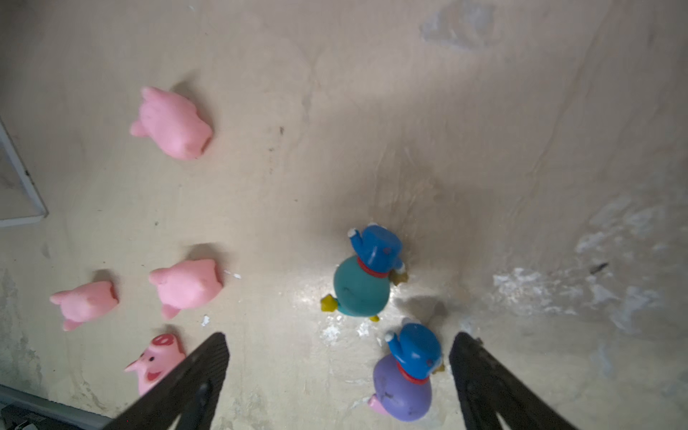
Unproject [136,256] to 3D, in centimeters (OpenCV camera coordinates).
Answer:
(-17.5, 3.6, 20.8)

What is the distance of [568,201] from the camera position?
10.4cm

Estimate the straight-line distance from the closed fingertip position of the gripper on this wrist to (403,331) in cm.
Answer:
4.1

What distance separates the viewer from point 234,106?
0.155 metres

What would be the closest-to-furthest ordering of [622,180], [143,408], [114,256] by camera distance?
[143,408] → [622,180] → [114,256]

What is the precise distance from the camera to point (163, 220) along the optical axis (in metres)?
0.191

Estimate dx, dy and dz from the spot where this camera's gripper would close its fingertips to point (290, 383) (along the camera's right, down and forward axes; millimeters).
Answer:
(-34, 62, 75)

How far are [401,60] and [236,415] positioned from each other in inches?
10.18

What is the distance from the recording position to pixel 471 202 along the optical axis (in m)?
0.117

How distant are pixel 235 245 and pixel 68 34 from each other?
0.223 metres

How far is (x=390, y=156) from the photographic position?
0.127 metres

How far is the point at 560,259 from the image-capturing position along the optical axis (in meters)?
0.108

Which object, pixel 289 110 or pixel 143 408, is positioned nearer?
pixel 143 408

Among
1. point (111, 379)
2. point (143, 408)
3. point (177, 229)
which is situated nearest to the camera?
point (143, 408)

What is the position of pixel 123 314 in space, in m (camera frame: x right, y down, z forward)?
(-0.202, 0.090, 0.226)

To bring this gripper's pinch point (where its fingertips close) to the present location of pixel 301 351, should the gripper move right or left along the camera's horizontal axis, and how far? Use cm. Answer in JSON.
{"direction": "left", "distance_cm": 2.5}

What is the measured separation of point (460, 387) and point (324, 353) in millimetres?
90

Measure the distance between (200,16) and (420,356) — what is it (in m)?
0.224

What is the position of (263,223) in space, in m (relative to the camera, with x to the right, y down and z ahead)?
(-0.050, 0.007, 0.159)

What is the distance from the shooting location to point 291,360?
0.545 ft

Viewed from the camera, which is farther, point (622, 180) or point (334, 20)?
point (334, 20)

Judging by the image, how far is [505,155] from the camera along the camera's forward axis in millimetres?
110

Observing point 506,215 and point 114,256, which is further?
point 114,256

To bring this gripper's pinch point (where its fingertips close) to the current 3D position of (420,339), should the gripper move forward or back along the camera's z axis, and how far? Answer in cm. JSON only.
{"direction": "forward", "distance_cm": 2.1}

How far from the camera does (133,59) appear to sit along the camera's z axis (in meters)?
0.179

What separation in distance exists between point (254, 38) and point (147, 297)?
8.42 inches
